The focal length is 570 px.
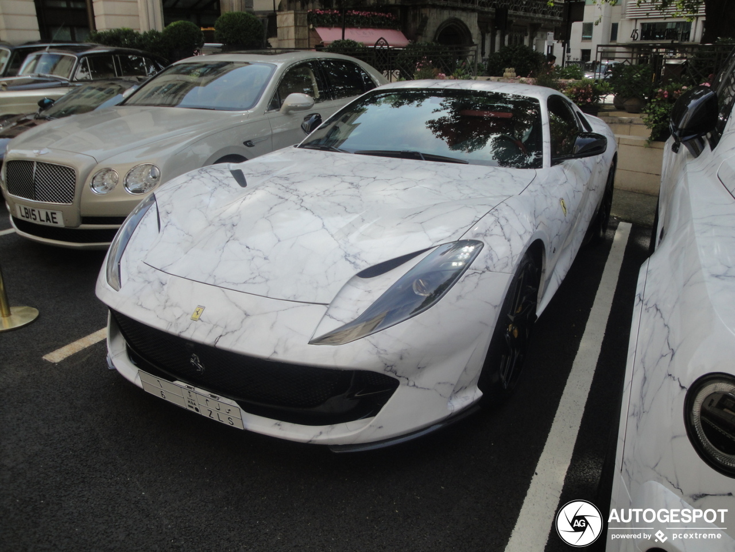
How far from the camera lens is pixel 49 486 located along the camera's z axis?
2.13 meters

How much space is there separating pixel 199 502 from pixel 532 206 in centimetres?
188

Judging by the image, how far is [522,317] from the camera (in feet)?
8.61

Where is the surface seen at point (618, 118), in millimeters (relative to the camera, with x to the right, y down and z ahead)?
(3514, -2197, 7984)

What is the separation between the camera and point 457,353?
6.83 ft

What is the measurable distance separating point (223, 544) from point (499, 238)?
4.96 ft

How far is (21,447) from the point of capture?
2330 mm

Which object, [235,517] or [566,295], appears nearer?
[235,517]

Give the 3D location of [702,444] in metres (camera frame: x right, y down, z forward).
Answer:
(0.67, 0.34, 1.15)

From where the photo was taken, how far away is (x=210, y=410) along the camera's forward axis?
6.95ft

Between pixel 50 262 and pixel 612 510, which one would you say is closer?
pixel 612 510

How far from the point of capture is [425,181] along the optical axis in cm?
286

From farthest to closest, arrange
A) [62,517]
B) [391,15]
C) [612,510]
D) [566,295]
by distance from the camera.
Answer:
[391,15], [566,295], [62,517], [612,510]

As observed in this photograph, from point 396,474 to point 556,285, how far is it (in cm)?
140

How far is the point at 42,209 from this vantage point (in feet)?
13.1

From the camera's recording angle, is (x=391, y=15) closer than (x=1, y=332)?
No

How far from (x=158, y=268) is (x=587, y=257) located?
3578 millimetres

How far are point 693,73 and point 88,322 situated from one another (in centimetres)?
861

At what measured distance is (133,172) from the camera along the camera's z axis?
394 centimetres

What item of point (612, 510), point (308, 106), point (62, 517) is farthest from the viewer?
point (308, 106)

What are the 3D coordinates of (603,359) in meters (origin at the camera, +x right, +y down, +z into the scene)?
(1.31, 0.46, 3.16)

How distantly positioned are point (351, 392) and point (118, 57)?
8.31 m

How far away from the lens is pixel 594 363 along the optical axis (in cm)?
312
